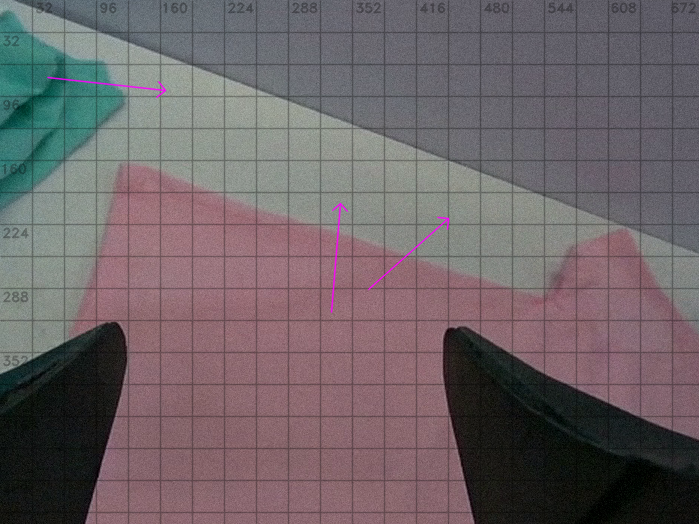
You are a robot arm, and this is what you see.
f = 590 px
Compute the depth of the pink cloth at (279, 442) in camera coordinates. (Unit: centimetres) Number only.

35.6

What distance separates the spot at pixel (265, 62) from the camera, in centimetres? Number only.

47.4

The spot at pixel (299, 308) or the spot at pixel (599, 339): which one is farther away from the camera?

spot at pixel (599, 339)

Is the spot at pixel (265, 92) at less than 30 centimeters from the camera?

No

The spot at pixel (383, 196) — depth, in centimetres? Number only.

50.5

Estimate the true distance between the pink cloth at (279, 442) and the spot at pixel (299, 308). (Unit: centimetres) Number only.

9.5

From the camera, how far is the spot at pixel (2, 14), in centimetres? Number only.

40.1

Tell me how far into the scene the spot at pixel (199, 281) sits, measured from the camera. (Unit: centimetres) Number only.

38.6

